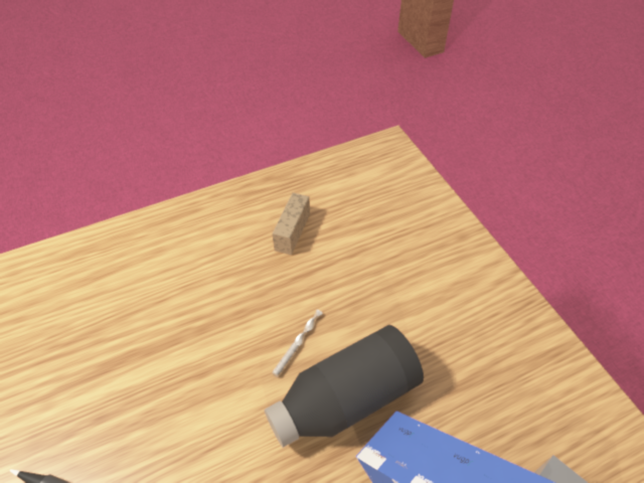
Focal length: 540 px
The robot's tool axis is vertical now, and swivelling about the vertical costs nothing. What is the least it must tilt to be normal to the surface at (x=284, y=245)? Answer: 90°.
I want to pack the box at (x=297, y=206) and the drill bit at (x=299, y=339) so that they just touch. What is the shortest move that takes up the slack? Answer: 6.7 centimetres.
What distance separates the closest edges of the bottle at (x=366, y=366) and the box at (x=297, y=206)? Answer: 12.2 centimetres.
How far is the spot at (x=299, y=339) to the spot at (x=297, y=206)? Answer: 13.3 centimetres.
